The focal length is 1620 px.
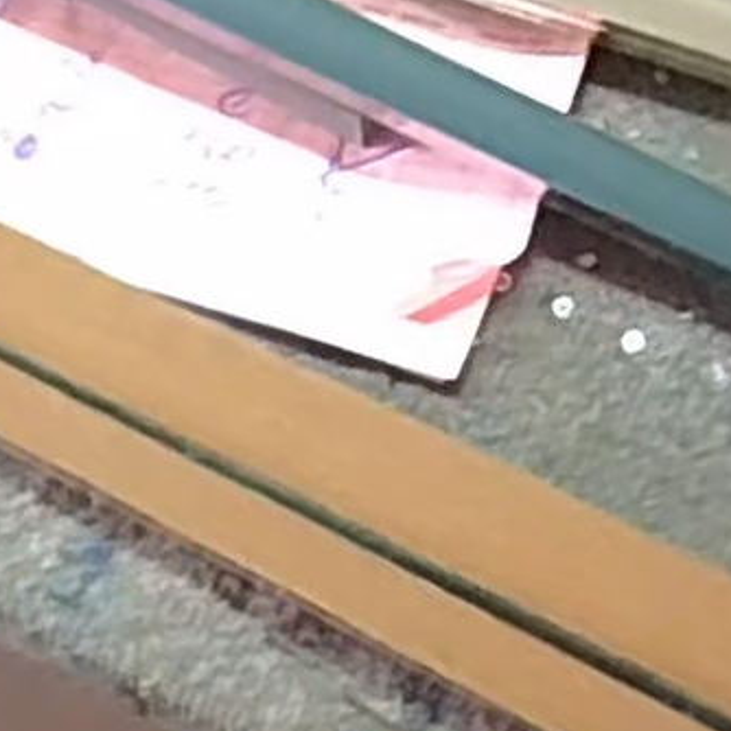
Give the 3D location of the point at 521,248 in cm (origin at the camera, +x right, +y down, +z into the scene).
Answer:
(4.8, -3.6, 49.6)

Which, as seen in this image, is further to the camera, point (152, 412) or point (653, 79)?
point (653, 79)

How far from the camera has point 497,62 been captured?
53.5cm

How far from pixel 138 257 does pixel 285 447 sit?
0.290 feet

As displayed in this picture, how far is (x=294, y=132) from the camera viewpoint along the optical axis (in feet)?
1.733

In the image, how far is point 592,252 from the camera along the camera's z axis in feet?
1.636

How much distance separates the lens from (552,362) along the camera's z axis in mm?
486

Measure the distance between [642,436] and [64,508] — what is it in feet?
0.560

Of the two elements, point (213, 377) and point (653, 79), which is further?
point (653, 79)

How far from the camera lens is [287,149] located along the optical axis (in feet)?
1.727

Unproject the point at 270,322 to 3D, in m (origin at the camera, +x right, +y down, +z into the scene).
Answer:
(-0.029, -0.013, 0.498)

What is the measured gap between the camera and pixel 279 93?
0.534 metres

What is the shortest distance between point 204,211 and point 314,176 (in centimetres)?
3.6

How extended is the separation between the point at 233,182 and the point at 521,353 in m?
0.110

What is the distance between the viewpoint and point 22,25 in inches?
21.95

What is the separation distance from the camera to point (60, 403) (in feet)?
1.558

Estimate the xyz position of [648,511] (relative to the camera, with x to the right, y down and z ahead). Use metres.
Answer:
(0.082, 0.042, 0.462)

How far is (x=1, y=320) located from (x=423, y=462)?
13.9cm

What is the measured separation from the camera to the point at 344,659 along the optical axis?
454mm

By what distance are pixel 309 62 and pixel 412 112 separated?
0.043 m
